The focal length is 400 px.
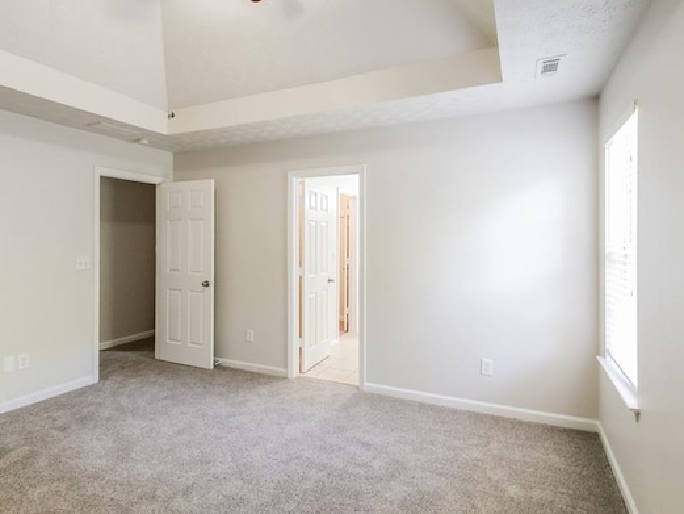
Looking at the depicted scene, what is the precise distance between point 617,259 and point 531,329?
0.86m

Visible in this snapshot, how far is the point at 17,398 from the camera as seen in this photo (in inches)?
127

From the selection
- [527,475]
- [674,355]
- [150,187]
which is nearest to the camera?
[674,355]

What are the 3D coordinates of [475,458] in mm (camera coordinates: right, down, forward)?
(843, 1270, 2591)

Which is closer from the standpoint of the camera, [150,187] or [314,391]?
[314,391]

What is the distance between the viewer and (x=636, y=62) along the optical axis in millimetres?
2015

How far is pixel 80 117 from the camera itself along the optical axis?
10.7ft

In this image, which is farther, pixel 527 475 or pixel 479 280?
pixel 479 280

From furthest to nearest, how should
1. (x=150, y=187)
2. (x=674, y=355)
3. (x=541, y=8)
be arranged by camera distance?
(x=150, y=187)
(x=541, y=8)
(x=674, y=355)

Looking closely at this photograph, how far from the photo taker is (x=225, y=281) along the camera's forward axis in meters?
4.38

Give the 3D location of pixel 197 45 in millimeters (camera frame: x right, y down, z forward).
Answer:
(-1128, -1647, 3104)

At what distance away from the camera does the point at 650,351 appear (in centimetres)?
179

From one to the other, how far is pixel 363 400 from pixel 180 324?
2236 mm

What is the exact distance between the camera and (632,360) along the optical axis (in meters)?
2.21

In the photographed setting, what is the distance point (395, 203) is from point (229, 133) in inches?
66.8

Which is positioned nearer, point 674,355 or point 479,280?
point 674,355

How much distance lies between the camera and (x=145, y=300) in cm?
565

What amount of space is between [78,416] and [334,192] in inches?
133

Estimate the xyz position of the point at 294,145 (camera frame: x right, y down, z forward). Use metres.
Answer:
(-0.47, -1.10, 3.96)

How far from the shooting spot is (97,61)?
9.78 feet

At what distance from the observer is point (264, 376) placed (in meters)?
4.08

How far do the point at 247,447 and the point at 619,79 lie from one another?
3.16 metres

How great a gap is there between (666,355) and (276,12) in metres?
2.90
